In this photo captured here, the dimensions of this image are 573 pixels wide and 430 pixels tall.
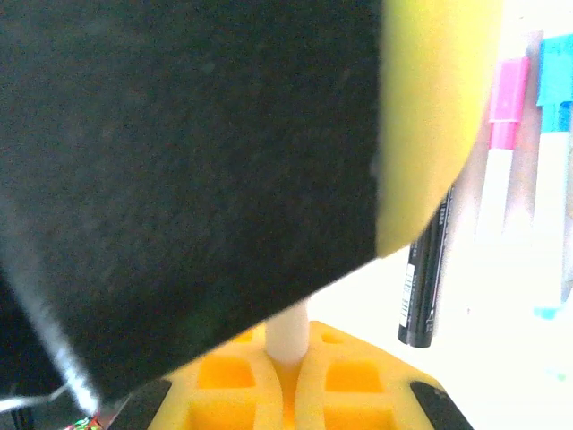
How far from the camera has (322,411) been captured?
5.5 cm

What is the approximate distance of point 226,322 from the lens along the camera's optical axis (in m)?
0.034

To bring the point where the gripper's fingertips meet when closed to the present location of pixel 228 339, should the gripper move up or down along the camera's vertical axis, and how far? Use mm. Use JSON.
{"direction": "up", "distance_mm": 21}

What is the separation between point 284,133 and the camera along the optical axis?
29mm

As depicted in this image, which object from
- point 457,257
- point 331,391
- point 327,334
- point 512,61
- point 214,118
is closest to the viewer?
point 214,118

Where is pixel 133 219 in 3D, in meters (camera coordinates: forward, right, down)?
(0.028, -0.012, 0.000)

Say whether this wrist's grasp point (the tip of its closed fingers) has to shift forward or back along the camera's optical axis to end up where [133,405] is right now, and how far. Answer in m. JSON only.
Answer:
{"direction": "back", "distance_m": 0.038}

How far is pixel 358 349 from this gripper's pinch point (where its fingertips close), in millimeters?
25

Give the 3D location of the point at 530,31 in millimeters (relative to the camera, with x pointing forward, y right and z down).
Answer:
(141, 100, -74)

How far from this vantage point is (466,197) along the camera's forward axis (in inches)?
6.18

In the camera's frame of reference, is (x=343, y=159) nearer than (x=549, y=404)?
Yes

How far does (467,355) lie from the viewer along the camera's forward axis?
0.160m

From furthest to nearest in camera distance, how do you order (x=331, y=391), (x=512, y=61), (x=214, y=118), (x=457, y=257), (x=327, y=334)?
(x=457, y=257) → (x=512, y=61) → (x=327, y=334) → (x=331, y=391) → (x=214, y=118)

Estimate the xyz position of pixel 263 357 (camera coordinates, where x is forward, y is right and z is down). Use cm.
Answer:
(7.1, -0.4, 2.9)

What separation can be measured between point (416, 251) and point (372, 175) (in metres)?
0.140

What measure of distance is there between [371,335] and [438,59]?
0.179m

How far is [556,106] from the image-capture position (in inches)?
5.14

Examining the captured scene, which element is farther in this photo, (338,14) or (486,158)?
(486,158)

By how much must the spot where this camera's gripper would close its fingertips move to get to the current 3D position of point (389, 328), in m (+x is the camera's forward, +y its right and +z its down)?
(0.088, 0.053, 0.025)

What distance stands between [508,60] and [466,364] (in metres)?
0.133

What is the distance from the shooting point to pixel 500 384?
153 millimetres

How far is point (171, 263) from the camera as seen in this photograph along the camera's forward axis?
30 mm

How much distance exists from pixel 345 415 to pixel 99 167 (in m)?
0.054

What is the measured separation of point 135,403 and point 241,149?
0.048m

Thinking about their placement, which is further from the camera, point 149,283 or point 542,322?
point 542,322

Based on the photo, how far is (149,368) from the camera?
0.113 ft

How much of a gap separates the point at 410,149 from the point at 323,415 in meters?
0.043
